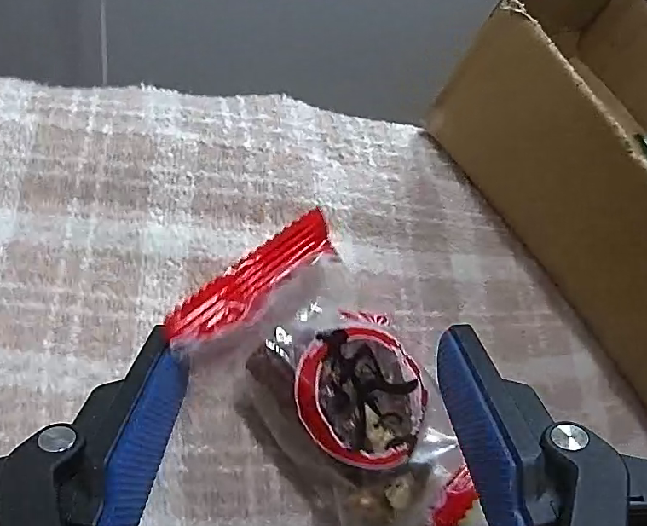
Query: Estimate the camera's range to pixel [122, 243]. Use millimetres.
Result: The depth is 130 mm.
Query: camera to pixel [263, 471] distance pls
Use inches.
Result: 4.7 in, roughly.
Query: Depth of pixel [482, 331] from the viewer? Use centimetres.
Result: Its depth is about 16.2 cm.
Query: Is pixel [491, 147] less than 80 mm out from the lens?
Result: nope
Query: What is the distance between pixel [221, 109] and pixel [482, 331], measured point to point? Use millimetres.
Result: Close to 110 mm.
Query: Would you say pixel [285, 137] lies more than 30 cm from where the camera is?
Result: nope
